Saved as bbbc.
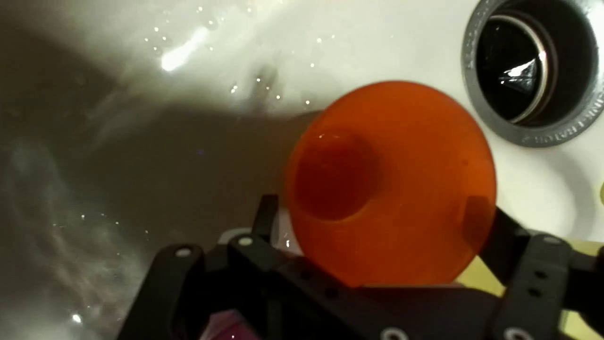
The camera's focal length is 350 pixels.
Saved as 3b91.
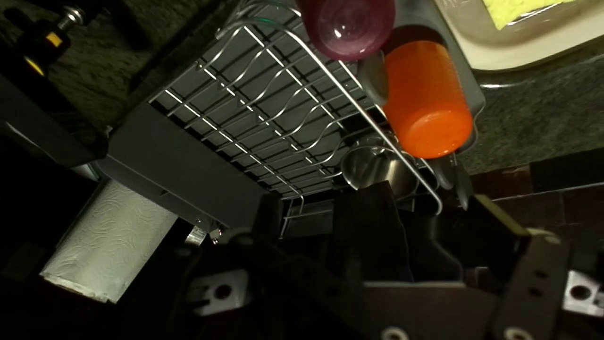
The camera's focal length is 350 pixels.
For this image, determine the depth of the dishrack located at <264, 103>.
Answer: 17.9 inches
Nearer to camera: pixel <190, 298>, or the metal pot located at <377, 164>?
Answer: Pixel <190, 298>
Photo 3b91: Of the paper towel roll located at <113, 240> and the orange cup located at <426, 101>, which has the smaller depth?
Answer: The orange cup
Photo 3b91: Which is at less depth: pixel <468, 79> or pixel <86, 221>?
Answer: Pixel <468, 79>
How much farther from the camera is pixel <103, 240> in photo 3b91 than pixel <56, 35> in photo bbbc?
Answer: 15.5 inches
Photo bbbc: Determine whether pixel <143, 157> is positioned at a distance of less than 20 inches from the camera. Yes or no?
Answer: Yes
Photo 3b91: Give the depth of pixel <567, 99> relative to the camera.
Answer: 15.1 inches
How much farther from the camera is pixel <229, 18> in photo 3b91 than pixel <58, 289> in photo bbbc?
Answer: 4.0 inches
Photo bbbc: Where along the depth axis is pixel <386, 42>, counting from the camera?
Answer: 7.9 inches
